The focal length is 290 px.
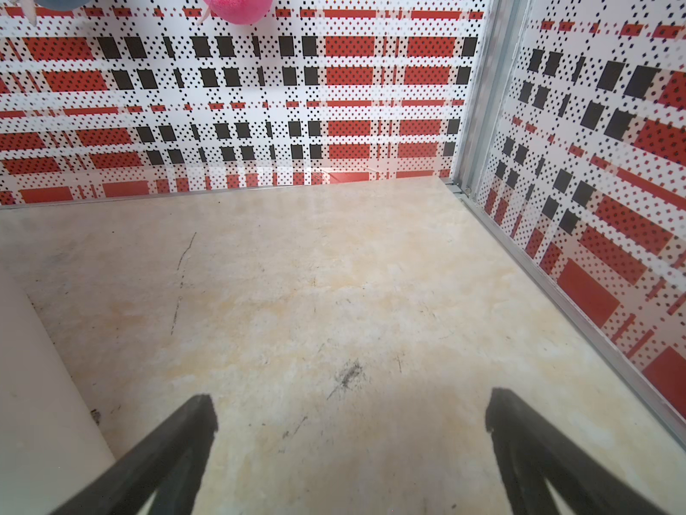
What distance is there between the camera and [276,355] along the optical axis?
0.802ft

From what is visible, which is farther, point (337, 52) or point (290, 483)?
point (337, 52)

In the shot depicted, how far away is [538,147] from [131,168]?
1.962 feet

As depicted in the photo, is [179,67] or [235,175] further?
[235,175]

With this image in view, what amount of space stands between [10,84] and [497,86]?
2.148ft

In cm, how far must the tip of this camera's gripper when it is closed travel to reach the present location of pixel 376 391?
13.6

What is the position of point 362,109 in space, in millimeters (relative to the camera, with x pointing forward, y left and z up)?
(453, -31, 217)

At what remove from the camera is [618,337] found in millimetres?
298

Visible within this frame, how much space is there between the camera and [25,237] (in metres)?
0.379

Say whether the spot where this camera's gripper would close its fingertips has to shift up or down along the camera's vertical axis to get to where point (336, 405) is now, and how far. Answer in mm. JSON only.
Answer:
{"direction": "down", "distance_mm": 52}

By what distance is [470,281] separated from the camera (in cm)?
31.0

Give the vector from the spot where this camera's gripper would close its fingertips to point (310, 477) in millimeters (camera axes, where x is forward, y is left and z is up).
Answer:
(86, 22, -79)

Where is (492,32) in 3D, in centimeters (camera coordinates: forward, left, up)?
(39.0, -20.6, 28.8)

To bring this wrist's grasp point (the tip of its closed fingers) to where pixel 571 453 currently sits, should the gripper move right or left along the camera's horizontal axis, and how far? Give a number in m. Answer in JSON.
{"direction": "right", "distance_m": 0.051}

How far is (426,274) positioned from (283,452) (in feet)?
0.684

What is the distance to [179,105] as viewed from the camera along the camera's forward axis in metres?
0.419

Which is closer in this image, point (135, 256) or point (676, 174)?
point (676, 174)

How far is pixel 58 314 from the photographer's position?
282 millimetres

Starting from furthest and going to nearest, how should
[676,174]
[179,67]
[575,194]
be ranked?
[179,67] → [575,194] → [676,174]

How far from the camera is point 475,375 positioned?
0.753ft

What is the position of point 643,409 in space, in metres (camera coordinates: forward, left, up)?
(0.211, -0.223, -0.105)

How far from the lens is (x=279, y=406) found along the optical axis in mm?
214

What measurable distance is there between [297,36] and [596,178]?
1.311 ft

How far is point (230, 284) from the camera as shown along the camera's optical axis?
310 millimetres

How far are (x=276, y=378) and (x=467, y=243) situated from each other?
0.888 ft

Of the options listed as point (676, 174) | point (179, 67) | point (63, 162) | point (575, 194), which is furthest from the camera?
point (63, 162)

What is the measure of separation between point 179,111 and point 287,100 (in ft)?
0.516
